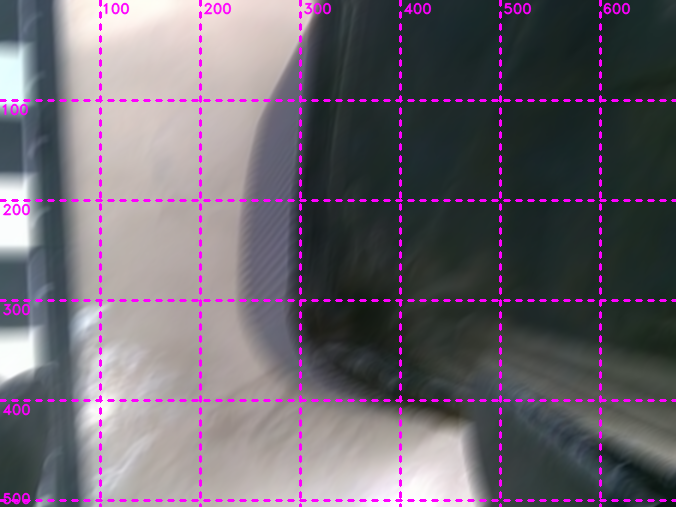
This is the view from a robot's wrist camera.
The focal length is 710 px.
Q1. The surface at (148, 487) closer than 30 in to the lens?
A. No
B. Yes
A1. B

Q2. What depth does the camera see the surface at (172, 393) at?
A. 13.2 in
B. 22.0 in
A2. A

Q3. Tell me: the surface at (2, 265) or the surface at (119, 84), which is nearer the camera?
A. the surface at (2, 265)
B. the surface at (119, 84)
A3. A

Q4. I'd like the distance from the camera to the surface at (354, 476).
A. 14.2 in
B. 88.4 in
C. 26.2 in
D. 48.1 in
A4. A

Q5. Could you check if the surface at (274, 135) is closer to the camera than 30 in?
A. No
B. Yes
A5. B

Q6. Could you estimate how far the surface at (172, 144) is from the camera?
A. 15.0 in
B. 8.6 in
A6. A

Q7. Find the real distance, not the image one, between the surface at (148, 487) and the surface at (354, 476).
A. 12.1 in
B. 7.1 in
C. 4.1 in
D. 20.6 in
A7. C

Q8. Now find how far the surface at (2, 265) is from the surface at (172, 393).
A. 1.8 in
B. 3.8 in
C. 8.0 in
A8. B

